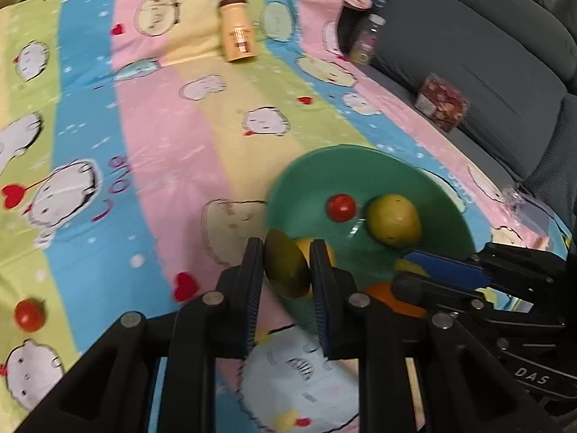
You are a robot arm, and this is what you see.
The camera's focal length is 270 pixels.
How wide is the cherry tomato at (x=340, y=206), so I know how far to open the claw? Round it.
3 cm.

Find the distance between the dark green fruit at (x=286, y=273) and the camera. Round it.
11 cm.

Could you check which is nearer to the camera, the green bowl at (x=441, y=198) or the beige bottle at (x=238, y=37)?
The green bowl.

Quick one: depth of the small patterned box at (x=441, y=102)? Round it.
56 cm.

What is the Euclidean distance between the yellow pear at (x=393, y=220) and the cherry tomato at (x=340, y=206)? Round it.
6 cm.

